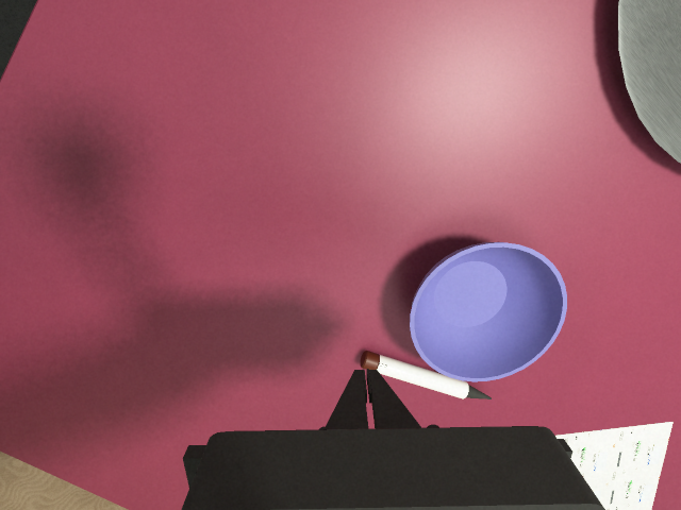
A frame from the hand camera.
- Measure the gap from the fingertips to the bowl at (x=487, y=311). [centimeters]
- It measures 14.9 cm.
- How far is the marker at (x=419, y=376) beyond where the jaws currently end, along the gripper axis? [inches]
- 3.7 in.
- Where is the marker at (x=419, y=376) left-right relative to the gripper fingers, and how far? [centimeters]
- I'd say 5.2 cm right.
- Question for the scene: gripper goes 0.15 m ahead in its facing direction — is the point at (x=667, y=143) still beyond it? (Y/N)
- N.
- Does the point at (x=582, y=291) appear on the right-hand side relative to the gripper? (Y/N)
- Y.
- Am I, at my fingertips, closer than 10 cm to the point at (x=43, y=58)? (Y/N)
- N.
